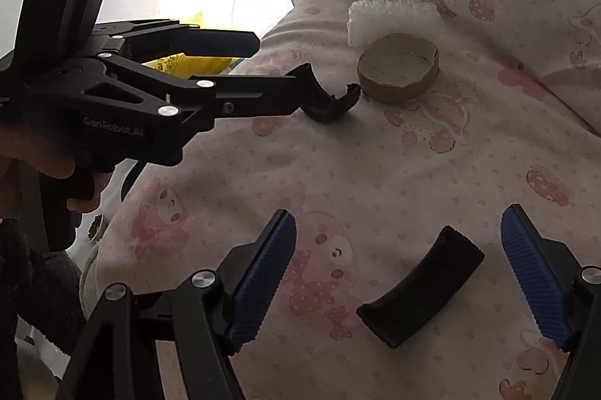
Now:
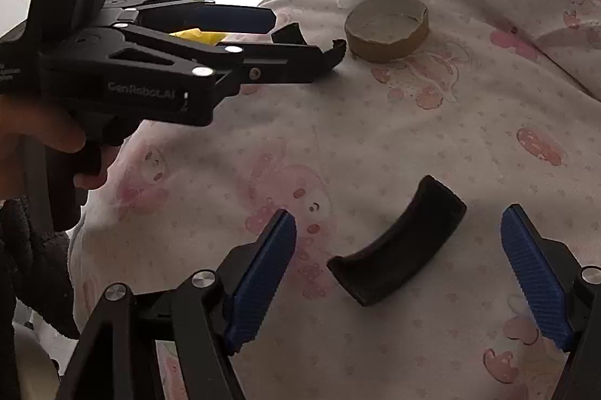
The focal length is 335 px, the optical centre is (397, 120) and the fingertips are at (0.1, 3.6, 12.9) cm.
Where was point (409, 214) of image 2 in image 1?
[428, 260]
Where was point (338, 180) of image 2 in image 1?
[359, 226]
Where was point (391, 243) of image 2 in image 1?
[412, 287]
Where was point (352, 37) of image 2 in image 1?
[365, 80]
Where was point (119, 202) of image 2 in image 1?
[136, 241]
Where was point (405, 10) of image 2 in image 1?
[415, 49]
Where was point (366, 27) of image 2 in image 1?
[377, 66]
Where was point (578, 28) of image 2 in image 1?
[584, 68]
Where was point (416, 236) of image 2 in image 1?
[436, 279]
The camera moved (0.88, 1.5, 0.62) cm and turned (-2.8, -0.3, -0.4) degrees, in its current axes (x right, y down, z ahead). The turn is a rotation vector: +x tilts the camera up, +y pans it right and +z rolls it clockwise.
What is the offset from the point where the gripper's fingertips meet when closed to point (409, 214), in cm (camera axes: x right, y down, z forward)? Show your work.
Same point in image 1: (428, 260)
Lens distortion: too large to triangulate
Estimated depth ≈ 12.1 cm
Right of the camera = (x − centre x) × depth / focal length = (409 − 397) × 12.1 / 335 = 0.4 cm
Down from the camera = (y − centre y) × depth / focal length = (214 − 120) × 12.1 / 335 = 3.4 cm
Offset = (right, down, depth) − fingertips = (0.4, 3.4, 12.1) − (0.1, 3.6, 12.9) = (0.3, -0.2, -0.8) cm
Is that point where the fingertips would close? yes
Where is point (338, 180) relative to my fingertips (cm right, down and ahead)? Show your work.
Same point in image 1: (359, 226)
Lens distortion: too large to triangulate
Estimated depth ≈ 14.7 cm
Right of the camera = (x − centre x) × depth / focal length = (338 − 397) × 14.7 / 335 = -2.6 cm
Down from the camera = (y − centre y) × depth / focal length = (180 − 120) × 14.7 / 335 = 2.6 cm
Offset = (right, down, depth) − fingertips = (-2.6, 2.6, 14.7) − (0.1, 3.6, 12.9) = (-2.7, -1.0, 1.8) cm
Is that point where the fingertips would close? no
